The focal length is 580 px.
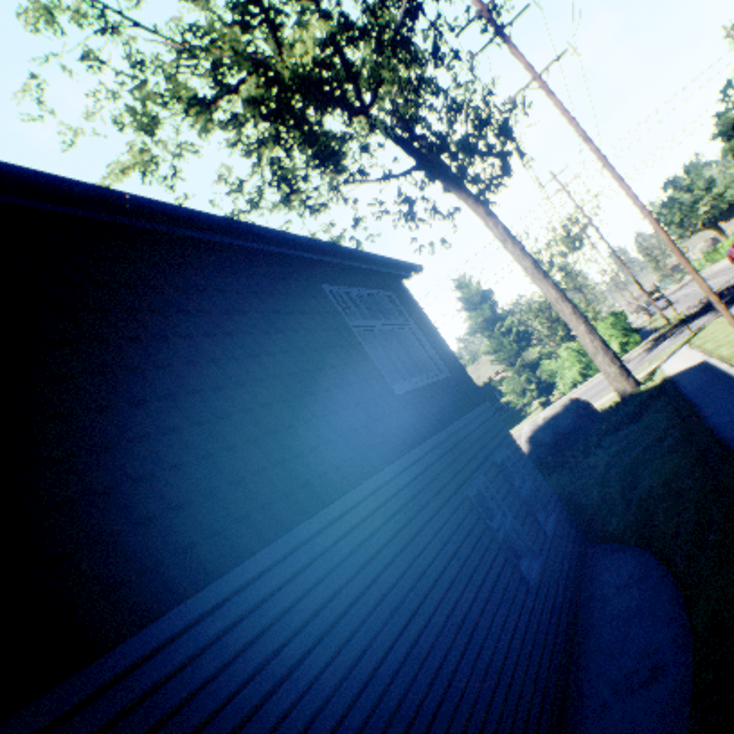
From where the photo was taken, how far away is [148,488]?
166 inches

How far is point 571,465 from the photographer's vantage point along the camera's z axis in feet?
46.5

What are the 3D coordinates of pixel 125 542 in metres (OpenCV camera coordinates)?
(-1.51, 1.10, 3.84)

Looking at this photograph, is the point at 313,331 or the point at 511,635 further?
the point at 313,331

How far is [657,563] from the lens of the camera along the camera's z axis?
8402mm

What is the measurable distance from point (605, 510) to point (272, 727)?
29.0 feet

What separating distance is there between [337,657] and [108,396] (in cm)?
263

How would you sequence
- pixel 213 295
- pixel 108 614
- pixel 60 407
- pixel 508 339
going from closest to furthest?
pixel 108 614
pixel 60 407
pixel 213 295
pixel 508 339

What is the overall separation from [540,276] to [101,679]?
18.3m

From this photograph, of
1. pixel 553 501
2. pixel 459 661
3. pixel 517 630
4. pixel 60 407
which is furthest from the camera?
pixel 553 501

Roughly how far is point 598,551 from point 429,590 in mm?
5940

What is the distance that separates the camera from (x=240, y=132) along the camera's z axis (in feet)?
67.5

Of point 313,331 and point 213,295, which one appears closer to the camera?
point 213,295

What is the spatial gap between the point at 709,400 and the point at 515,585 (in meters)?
5.68

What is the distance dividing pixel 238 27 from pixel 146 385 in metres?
15.6

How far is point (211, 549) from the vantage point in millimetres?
4299

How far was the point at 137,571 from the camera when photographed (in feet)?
12.4

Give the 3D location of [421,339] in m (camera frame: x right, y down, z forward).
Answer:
(1.11, -0.56, 11.31)

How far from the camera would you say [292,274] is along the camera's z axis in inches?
328

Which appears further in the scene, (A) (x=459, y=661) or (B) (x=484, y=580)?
(B) (x=484, y=580)

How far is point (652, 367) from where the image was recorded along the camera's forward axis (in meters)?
20.1

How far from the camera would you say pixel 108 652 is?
11.0 ft

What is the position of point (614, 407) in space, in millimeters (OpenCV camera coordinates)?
(7967, 1299, 17840)
